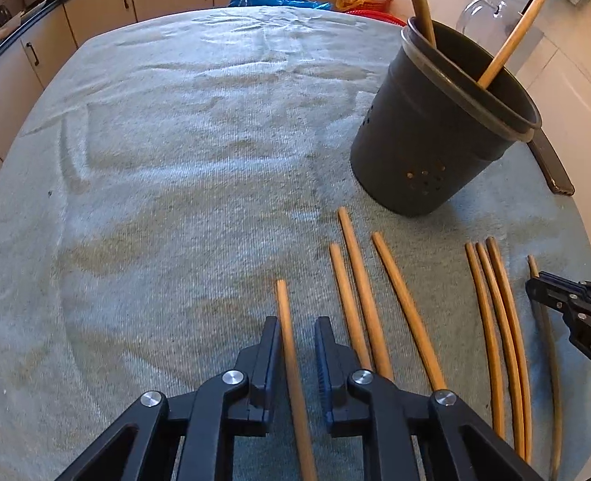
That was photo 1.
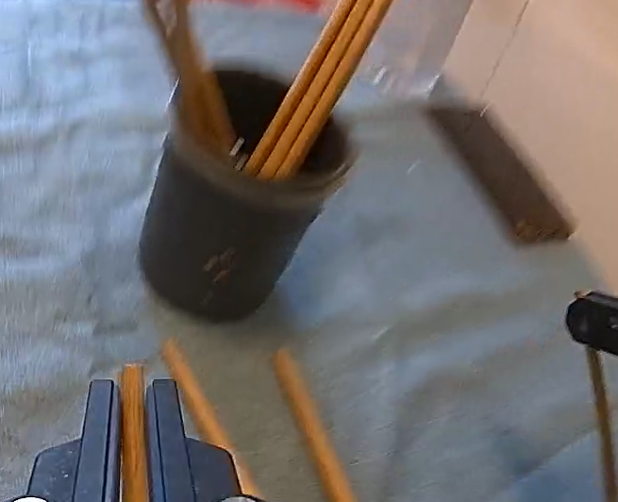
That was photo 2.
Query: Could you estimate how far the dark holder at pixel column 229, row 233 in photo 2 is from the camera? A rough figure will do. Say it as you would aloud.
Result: two hundred forty-two millimetres
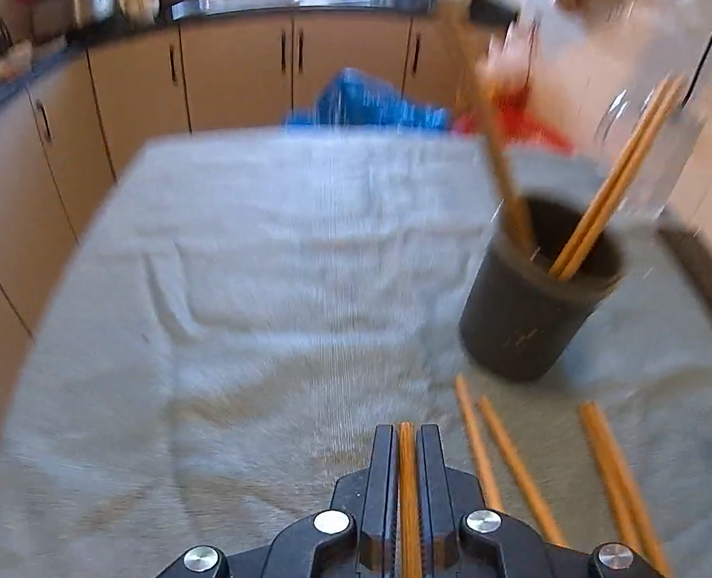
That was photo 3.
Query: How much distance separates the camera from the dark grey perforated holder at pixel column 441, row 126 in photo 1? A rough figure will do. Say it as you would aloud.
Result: ninety-eight millimetres
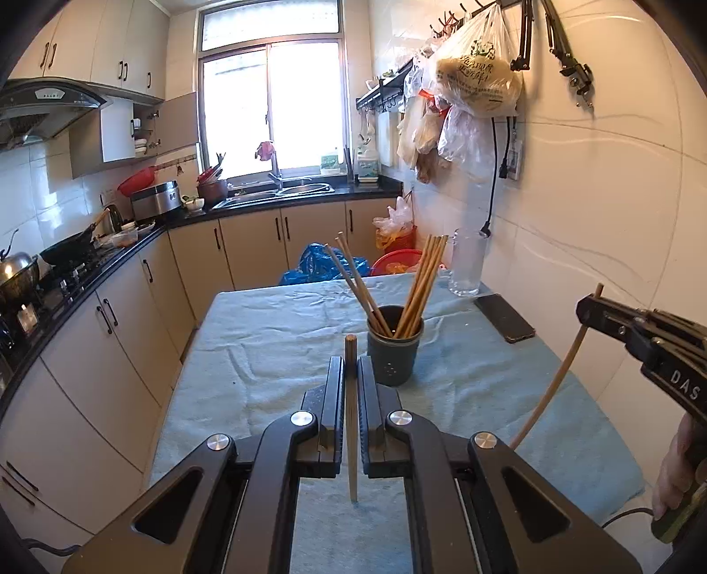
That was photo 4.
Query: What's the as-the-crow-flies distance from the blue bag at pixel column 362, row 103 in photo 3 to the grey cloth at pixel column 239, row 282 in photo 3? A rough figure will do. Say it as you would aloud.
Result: six hundred twenty-four millimetres
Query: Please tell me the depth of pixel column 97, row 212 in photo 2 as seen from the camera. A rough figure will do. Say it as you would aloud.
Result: three hundred seven millimetres
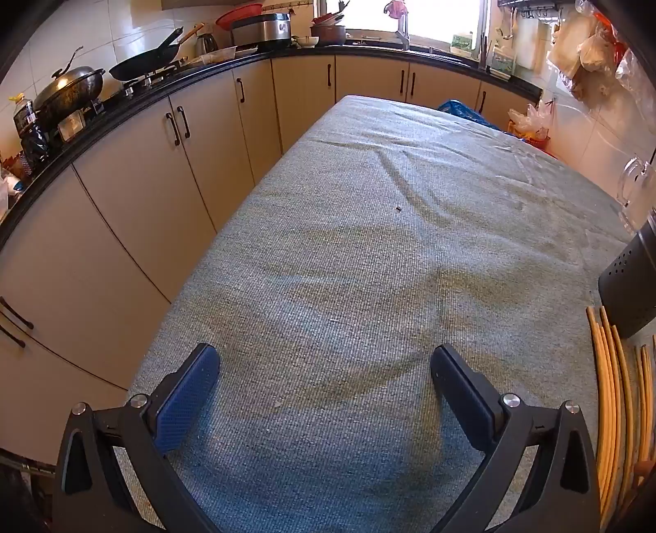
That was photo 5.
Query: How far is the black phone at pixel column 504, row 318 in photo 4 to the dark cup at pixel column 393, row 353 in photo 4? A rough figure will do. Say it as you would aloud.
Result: three hundred nineteen millimetres
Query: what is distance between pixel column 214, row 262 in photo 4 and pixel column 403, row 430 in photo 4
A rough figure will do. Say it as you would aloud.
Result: one thousand six hundred seventy-two millimetres
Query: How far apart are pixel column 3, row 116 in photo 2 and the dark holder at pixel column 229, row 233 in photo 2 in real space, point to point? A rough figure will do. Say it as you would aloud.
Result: two hundred one millimetres
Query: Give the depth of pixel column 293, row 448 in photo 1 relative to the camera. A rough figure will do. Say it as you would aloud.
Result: one hundred three millimetres
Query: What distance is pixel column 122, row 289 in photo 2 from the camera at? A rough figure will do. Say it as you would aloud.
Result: two hundred seventy-nine millimetres
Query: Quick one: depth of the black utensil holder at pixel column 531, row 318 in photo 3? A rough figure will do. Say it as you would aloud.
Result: two hundred twenty-nine millimetres
